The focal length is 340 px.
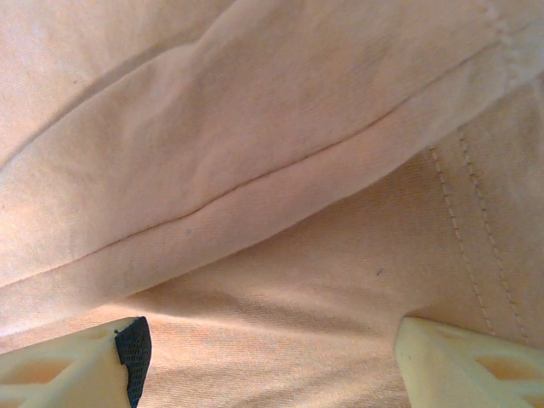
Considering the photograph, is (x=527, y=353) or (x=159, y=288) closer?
(x=527, y=353)

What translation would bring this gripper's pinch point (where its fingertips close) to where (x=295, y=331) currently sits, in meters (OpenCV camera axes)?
(0.006, 0.001, 0.003)

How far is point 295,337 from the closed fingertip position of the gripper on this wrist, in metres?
0.008

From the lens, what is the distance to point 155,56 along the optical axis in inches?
3.49

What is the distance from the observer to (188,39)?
0.281 feet

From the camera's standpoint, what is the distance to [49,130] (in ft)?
0.324

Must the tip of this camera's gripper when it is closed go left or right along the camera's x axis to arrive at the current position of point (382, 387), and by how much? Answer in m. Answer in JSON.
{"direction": "right", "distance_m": 0.031}

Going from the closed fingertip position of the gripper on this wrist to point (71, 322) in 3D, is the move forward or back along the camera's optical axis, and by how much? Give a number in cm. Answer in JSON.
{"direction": "forward", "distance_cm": 2.1}

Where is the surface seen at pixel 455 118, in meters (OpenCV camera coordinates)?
(0.041, -0.020, 0.075)

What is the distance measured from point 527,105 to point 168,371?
0.125 metres

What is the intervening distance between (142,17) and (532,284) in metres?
0.119

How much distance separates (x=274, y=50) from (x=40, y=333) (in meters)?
0.124

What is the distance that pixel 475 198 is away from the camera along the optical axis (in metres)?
0.079

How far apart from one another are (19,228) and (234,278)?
0.073m

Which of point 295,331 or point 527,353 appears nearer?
point 527,353

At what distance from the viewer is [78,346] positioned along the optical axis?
0.074 metres

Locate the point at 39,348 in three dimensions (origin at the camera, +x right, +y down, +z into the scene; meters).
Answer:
(-0.051, 0.031, 0.073)

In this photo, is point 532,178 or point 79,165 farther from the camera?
point 79,165

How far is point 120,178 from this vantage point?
0.317 feet

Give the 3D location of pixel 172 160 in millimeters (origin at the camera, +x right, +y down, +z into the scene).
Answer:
(-27, -13, 92)

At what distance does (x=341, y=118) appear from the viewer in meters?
0.080

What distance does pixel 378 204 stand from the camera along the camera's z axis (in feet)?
0.278

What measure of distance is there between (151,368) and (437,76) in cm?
12.0

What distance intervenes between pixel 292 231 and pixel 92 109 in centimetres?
6.6

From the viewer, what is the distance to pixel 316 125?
0.267ft
